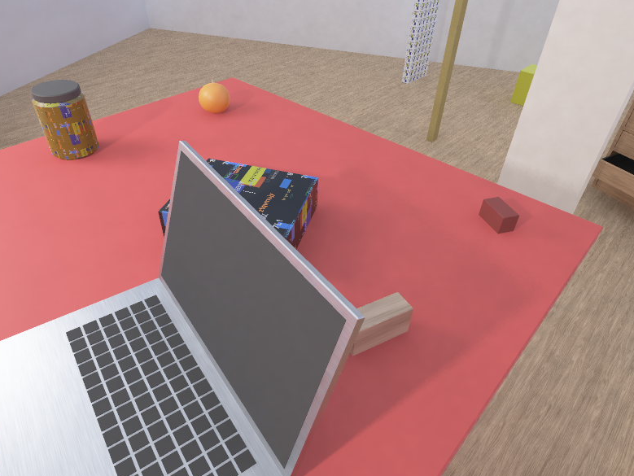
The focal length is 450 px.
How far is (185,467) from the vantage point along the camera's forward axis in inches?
16.64

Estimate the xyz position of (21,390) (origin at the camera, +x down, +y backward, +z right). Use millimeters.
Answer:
(163, -477, -315)

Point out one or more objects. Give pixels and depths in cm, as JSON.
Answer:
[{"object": "jar", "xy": [65, 119], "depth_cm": 81.6}, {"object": "laptop", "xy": [180, 358], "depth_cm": 51.5}, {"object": "block", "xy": [498, 215], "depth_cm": 72.7}]

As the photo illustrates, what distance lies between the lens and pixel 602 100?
1718 millimetres

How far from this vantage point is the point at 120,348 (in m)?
0.522

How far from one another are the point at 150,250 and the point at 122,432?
295mm

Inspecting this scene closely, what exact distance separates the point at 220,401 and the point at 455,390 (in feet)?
0.858

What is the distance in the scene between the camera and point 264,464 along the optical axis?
1.403ft

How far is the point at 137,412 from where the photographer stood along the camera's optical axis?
463 mm

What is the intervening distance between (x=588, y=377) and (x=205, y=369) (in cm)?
139.2

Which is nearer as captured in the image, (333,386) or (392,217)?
(333,386)

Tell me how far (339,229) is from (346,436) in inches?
13.67

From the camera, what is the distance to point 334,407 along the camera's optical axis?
0.489 m

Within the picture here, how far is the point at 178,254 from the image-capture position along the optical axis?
55.5 cm

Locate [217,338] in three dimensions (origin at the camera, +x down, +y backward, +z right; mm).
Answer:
(111, -495, -110)

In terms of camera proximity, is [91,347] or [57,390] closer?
[57,390]

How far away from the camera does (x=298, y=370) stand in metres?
0.385
